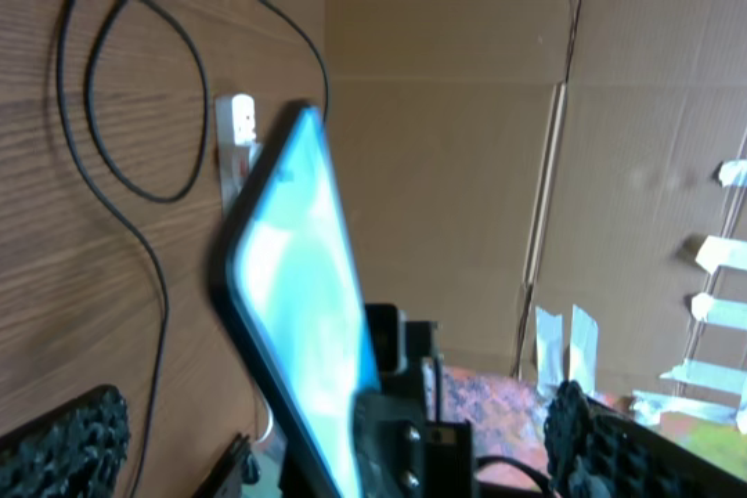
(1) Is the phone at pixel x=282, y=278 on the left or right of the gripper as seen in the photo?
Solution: left
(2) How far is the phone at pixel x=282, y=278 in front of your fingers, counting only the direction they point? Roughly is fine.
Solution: 0.03 metres
